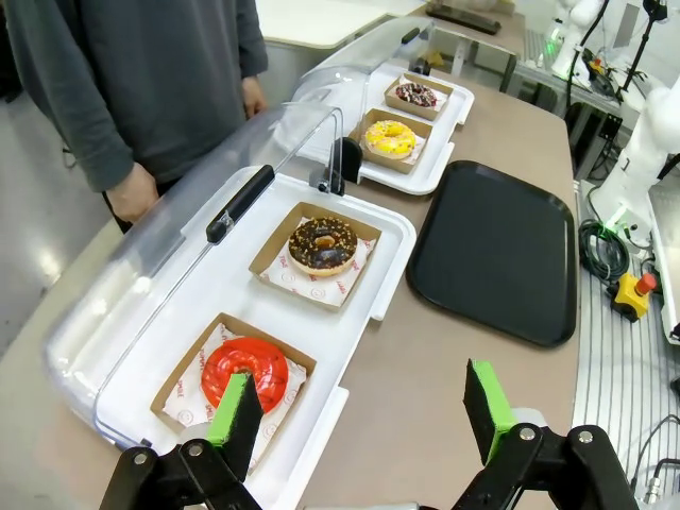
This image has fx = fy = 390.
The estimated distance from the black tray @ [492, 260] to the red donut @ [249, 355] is 382 mm.
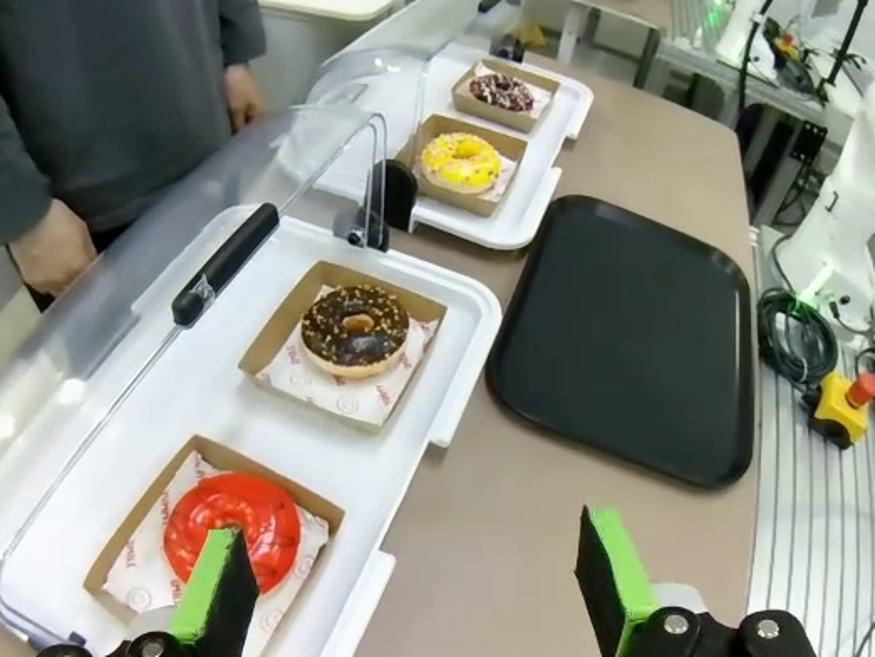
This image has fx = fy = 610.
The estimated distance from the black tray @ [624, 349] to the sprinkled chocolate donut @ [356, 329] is 265 mm.
